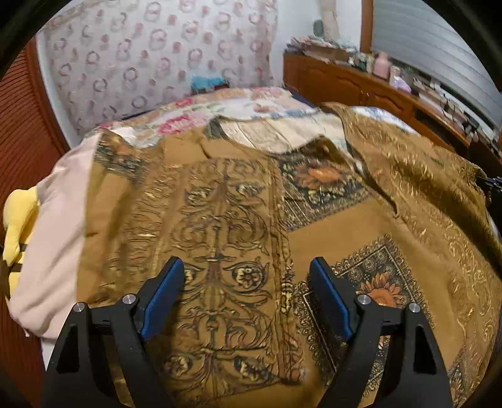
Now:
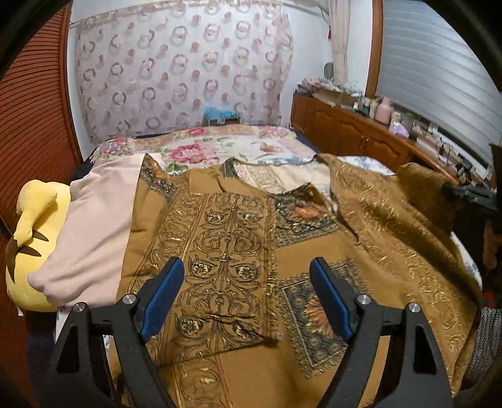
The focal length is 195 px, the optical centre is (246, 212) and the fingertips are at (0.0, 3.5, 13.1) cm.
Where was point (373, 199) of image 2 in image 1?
[402, 154]
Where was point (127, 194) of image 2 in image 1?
[82, 184]
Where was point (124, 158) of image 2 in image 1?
[87, 141]
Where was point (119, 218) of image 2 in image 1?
[74, 219]
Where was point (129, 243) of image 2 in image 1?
[82, 254]
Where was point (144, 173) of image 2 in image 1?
[99, 152]
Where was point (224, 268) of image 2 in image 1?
[215, 273]
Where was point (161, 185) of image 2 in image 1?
[123, 164]
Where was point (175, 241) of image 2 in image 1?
[145, 238]
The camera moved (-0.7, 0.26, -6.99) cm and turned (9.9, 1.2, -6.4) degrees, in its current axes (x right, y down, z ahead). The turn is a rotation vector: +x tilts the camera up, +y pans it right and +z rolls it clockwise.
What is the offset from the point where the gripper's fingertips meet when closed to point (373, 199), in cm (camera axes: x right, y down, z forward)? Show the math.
Same point in image 1: (402, 154)
Lens distortion: too large to triangulate
Estimated depth ≈ 25.5 cm
Right of the camera ≈ 19.8 cm
Down from the camera ≈ -2.0 cm
Offset = (right, down, depth) - fingertips = (19.8, -2.0, 25.5) - (0.0, 3.5, 13.1) = (19.8, -5.5, 12.4) cm
If I closed now, would that point be between the fingertips? no
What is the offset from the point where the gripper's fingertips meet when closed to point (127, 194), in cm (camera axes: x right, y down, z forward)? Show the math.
Same point in image 1: (82, 184)
Lens distortion: too large to triangulate
Estimated depth ≈ 20.6 cm
Right of the camera ≈ -14.5 cm
Down from the camera ≈ -2.2 cm
Offset = (right, down, depth) - fingertips = (-14.5, -2.2, 20.6) - (0.0, 3.5, 13.1) = (-14.5, -5.7, 7.5) cm
If I closed now, would that point be between the fingertips? no
